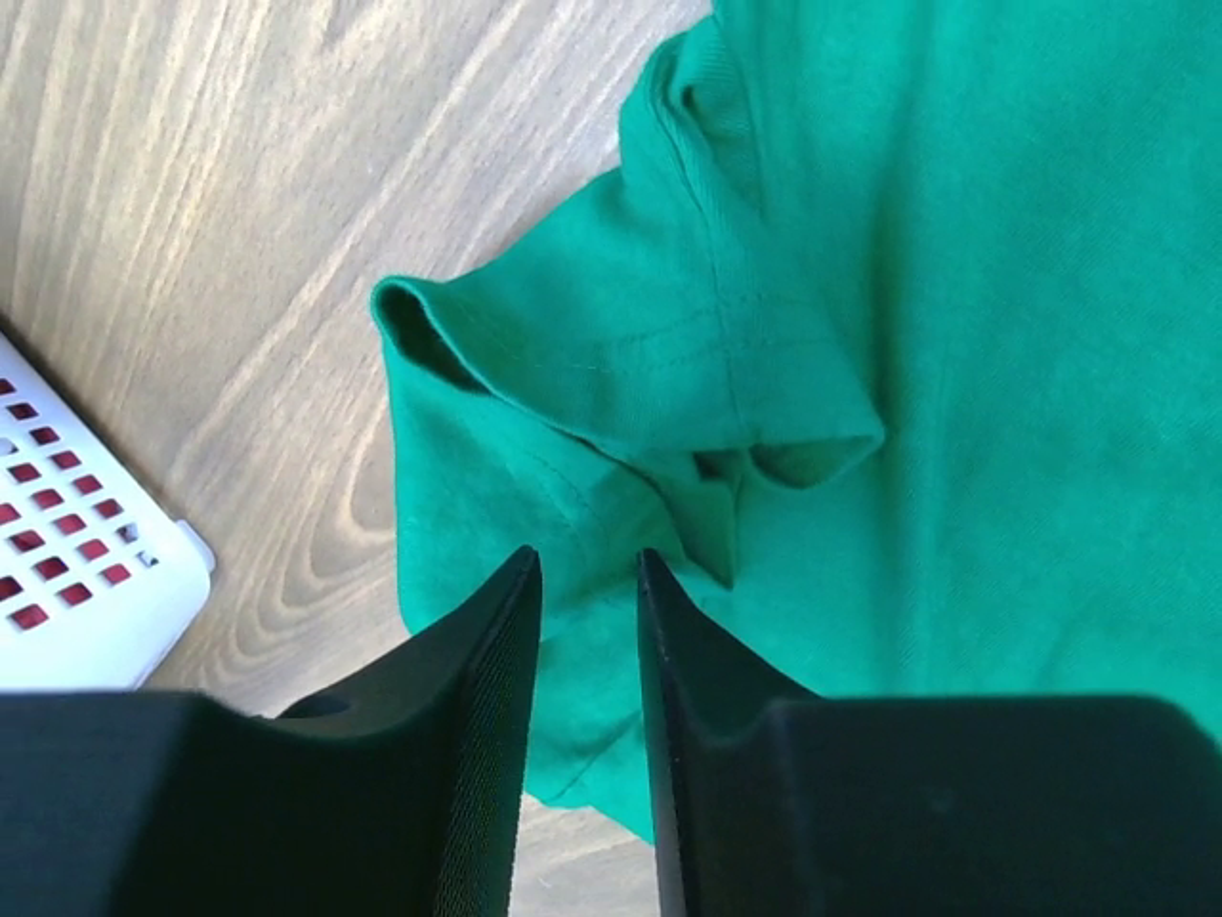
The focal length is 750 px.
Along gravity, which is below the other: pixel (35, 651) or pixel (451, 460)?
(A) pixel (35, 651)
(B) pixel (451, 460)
(B)
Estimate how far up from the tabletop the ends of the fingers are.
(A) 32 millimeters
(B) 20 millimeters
(A)
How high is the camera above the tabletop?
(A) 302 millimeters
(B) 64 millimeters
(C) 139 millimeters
(C)
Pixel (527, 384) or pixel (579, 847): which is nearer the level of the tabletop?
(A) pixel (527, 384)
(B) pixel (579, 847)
(B)
